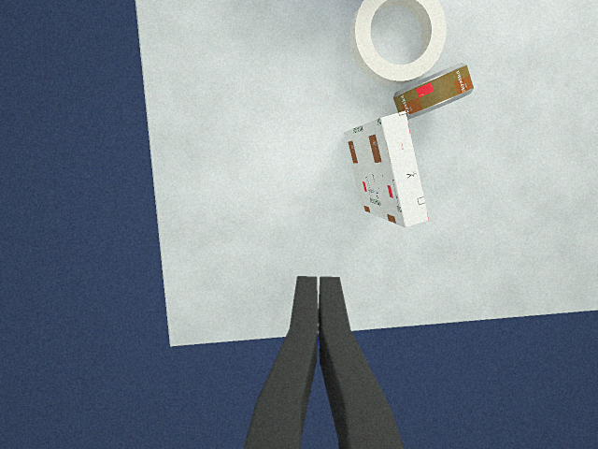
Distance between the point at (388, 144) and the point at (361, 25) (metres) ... 0.18 metres
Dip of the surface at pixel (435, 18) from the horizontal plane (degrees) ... 1°
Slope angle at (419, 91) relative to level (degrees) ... 45°
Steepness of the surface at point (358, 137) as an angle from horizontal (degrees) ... 90°
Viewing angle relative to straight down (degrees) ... 11°
